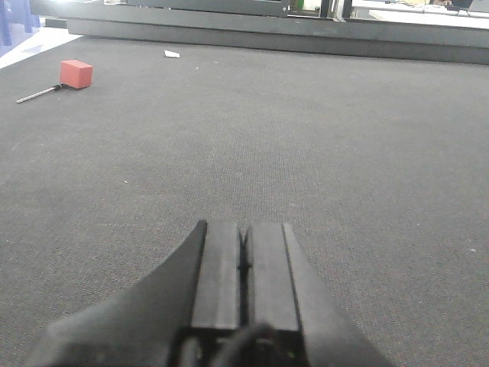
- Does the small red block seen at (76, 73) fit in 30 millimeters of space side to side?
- Nope.
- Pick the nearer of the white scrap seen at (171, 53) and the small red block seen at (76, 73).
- The small red block.
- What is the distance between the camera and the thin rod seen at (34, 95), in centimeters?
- 55.3 centimeters.
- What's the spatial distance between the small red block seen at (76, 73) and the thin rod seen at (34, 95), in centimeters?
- 7.0 centimeters.
